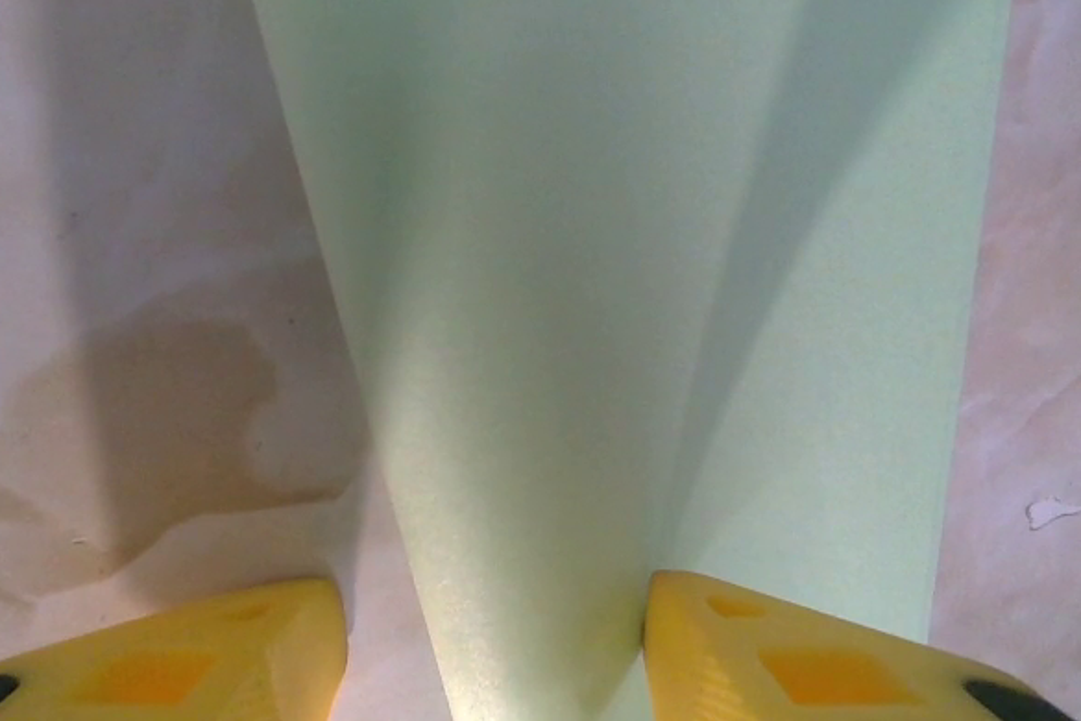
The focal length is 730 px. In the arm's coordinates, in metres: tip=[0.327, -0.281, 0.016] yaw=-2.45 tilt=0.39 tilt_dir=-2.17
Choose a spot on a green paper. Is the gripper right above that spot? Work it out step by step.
Green paper: at (643, 152)
Going straight down, the gripper lands at: (476, 585)
Error right in the image ≈ 0.019 m
Error up in the image ≈ 0.056 m
Image right, in the arm's axes = (cos(yaw), sin(yaw)) = (cos(-2.45), sin(-2.45)) = (-0.770, -0.638)
Image up, in the arm's axes = (-sin(yaw), cos(yaw)) = (0.638, -0.770)
Move = error right · image right + error up · image up = 0.019 · (-0.770, -0.638) + 0.056 · (0.638, -0.770) = (0.021, -0.055) m
Target = tip + move = (0.327, -0.281) + (0.021, -0.055) = (0.348, -0.336) m
Length of the move = √(0.021² + (-0.055)²) = 0.059 m
Lined up (within 0.02 m)? 0.059 ≥ 0.02, so no
